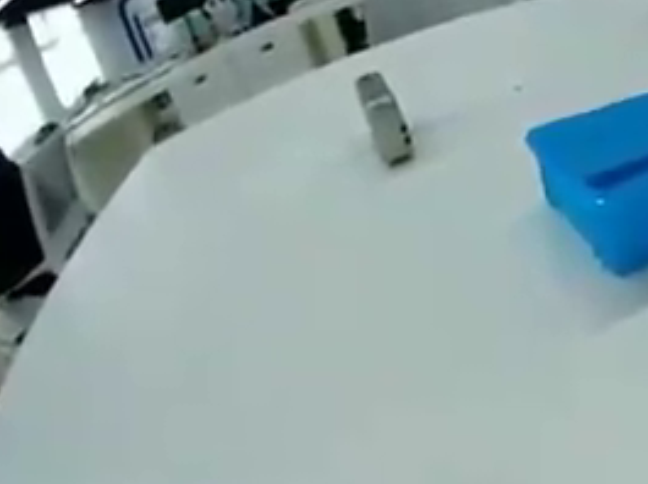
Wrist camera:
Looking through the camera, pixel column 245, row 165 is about 0.716 m away.
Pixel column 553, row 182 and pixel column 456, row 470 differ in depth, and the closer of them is pixel column 456, row 470.
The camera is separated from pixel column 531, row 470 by 0.197 m.
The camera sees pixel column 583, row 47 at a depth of 0.597 m.
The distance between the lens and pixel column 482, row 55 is 0.712 m.
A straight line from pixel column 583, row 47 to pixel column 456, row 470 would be 0.600 m long.
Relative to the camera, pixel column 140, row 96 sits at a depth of 2.786 m.
